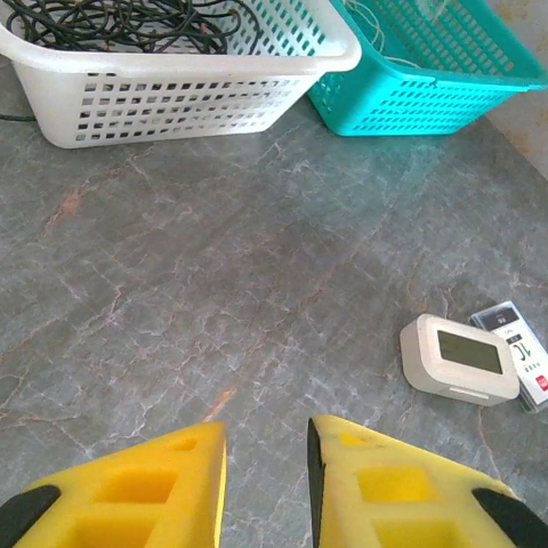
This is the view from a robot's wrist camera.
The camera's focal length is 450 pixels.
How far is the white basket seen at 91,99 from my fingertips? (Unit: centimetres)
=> 25.0 centimetres
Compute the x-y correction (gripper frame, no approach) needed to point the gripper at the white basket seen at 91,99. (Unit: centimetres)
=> left by 10.7 centimetres, then up by 5.0 centimetres
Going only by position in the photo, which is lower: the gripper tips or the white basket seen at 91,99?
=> the gripper tips
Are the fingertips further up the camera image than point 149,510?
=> yes
